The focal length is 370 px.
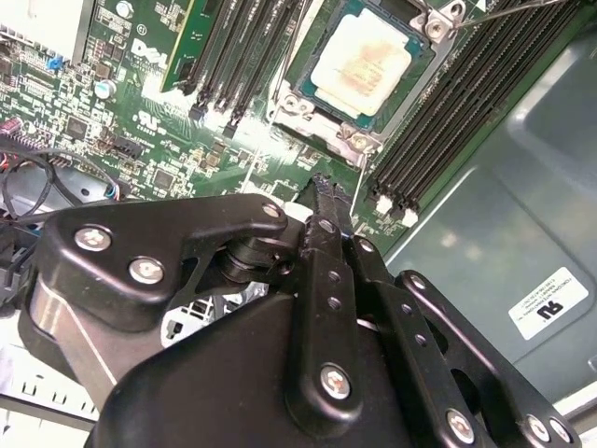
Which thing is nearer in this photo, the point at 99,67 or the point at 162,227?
the point at 162,227

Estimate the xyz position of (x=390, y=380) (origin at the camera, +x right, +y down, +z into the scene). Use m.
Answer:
(0.020, 0.033, 0.078)

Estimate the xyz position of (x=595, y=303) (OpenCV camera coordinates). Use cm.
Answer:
(10.7, 2.9, 13.1)

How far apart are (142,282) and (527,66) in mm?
225

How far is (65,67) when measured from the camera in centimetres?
20.6

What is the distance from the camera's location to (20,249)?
20.4 centimetres

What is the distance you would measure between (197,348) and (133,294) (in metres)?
0.014

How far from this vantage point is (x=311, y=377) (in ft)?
0.198

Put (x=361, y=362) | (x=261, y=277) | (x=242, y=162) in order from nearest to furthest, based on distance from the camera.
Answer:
(x=361, y=362) < (x=261, y=277) < (x=242, y=162)

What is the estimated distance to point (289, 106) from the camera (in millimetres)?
207

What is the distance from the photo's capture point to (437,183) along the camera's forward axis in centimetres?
23.8

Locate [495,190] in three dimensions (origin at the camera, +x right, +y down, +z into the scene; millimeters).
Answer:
(109, -17, 201)

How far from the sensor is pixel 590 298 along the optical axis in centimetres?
13.4

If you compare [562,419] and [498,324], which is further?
[498,324]

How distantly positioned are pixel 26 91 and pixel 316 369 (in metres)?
0.243

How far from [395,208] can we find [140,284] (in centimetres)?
19.0

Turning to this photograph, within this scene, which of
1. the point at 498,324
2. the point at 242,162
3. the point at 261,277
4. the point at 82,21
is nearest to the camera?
the point at 261,277

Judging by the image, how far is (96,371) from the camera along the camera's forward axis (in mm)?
62

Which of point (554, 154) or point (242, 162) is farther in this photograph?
point (242, 162)

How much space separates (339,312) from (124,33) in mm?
195

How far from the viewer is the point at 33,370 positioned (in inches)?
8.87

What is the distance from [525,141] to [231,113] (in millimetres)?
161

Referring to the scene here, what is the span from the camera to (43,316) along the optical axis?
0.227 feet
